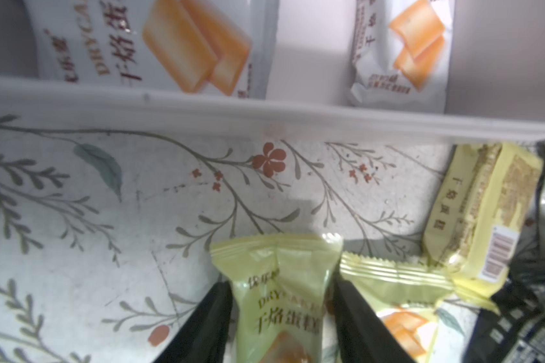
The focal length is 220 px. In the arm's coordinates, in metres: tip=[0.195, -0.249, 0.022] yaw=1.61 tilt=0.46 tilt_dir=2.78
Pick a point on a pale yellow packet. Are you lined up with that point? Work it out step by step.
Pale yellow packet: at (278, 314)
Going straight down, the gripper lands at: (279, 292)
Error right in the image ≈ -0.002 m
Error up in the image ≈ -0.003 m
Image right, in the arm's axes = (cos(yaw), sin(yaw)) = (cos(1.61), sin(1.61)) = (-0.039, 0.999)
Image up, in the arm's axes = (-sin(yaw), cos(yaw)) = (-0.999, -0.039)
Move = error right × image right + error up × image up = -0.002 × (-0.039, 0.999) + (-0.003) × (-0.999, -0.039) = (0.003, -0.002) m
Target = tip + move = (0.195, -0.249) + (0.003, -0.002) = (0.198, -0.251) m
Distance to move = √(0.003² + (-0.002)²) = 0.004 m
Lined up (within 0.02 m)? 0.004 < 0.02, so yes
